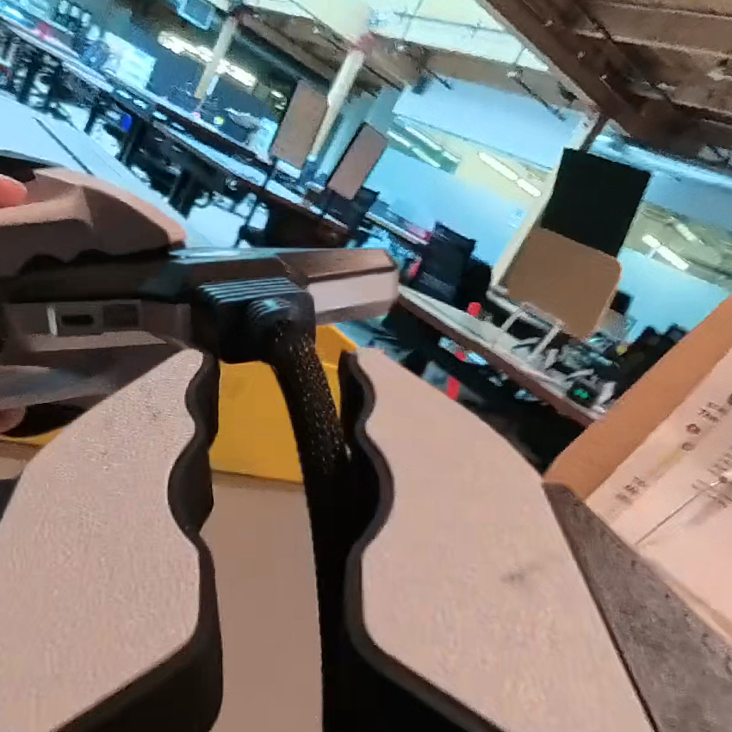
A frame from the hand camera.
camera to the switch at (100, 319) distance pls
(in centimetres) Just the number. 15.5
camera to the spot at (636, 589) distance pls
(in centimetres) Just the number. 8.1
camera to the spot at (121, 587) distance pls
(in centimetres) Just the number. 7.4
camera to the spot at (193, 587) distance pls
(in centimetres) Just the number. 7.5
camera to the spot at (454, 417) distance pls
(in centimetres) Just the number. 11.0
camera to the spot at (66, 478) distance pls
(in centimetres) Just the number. 8.9
